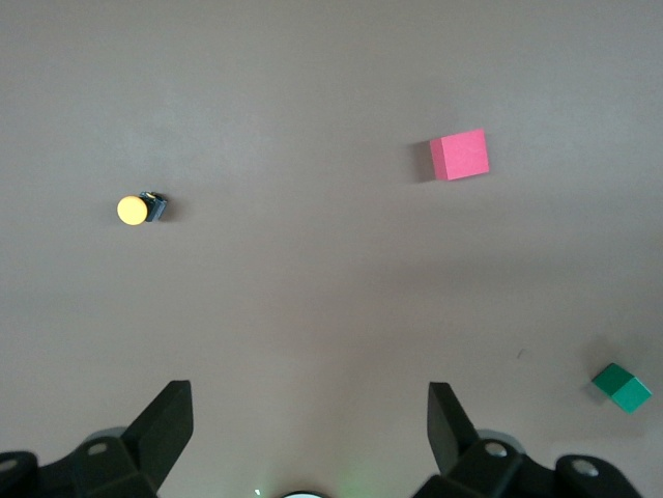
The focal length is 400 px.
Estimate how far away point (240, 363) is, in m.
0.67
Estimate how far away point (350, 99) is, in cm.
58.6
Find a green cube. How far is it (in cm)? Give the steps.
Position in the image: (617, 383)
Endpoints: (612, 398), (633, 375)
Apparent span = √((633 - 612)² + (398 - 375)²) = 31 px
Real span ≈ 5.1 cm
Depth = focal length × real span / apparent span = 400 × 5.1 / 31 = 65.8 cm
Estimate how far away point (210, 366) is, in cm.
66.7
